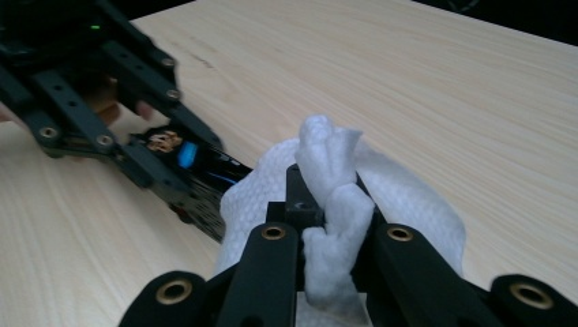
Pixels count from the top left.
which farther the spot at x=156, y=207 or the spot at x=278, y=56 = the spot at x=278, y=56
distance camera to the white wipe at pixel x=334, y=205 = 75 mm
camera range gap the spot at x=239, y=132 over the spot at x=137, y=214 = 55 mm
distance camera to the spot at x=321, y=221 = 78 mm
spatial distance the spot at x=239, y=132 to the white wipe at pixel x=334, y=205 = 197 mm
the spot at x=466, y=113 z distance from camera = 271 mm
